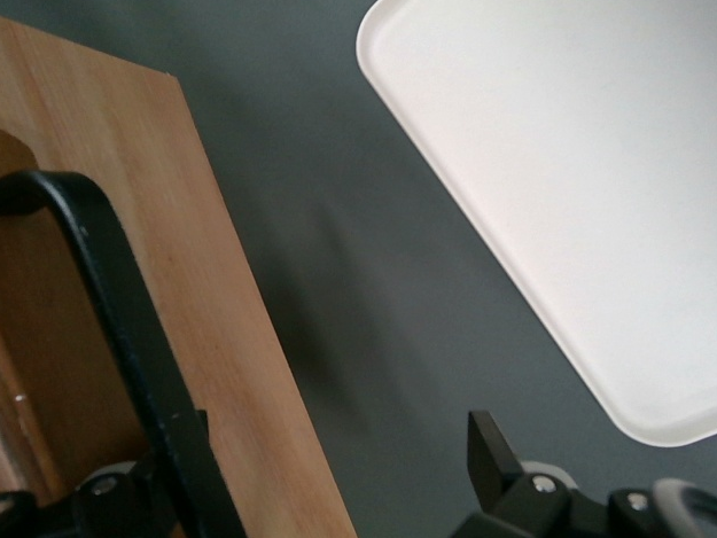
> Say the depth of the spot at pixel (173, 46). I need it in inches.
About 15.7 in.
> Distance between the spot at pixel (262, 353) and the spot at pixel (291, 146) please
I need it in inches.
Around 9.1 in.
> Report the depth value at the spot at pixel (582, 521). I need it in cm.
Somewhere near 9.0 cm.
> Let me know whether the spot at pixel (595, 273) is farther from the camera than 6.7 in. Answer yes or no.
Yes.
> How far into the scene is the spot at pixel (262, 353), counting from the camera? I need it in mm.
About 196 mm from the camera.
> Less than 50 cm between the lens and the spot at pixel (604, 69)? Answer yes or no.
Yes.
